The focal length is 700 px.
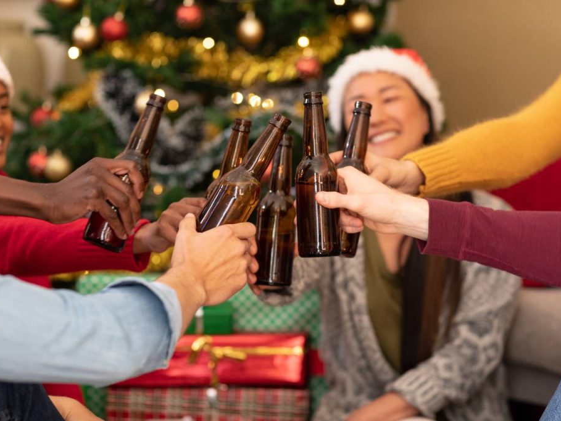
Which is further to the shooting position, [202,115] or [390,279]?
[202,115]

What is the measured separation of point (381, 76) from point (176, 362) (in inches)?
36.5

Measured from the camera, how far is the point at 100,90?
2668mm

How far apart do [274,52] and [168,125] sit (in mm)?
579

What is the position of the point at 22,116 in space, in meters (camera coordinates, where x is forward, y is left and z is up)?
(2.83, 1.04, 0.38)

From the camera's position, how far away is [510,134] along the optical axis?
139cm

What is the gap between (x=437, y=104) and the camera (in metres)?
1.86

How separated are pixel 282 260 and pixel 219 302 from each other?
10.2 inches

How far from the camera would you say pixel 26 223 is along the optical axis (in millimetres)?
1351

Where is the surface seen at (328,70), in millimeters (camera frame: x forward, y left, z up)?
(2651, -179, 528)

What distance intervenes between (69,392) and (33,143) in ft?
4.76

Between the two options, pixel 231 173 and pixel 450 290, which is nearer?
pixel 231 173

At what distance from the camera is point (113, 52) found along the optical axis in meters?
2.70

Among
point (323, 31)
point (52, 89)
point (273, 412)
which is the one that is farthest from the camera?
point (52, 89)

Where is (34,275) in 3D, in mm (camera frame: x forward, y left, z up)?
(1376, 482, -127)

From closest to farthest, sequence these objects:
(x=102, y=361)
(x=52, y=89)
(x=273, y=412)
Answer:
(x=102, y=361) → (x=273, y=412) → (x=52, y=89)

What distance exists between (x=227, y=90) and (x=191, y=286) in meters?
2.26

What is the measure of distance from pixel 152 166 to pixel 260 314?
2.77 feet

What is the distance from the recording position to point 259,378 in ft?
6.09

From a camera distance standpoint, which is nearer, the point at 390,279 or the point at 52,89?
the point at 390,279

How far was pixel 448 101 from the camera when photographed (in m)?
3.19

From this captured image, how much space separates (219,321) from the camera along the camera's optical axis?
190 cm

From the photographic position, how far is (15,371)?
0.69 m
